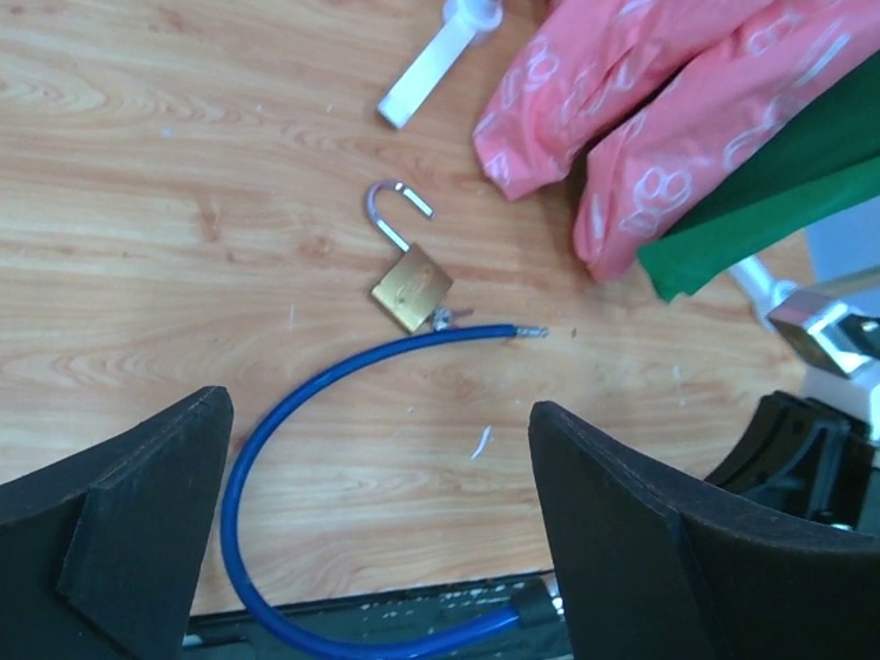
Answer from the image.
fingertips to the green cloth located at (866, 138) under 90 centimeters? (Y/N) Y.
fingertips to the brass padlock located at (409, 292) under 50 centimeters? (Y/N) Y.
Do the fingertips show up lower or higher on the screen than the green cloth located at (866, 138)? Lower.
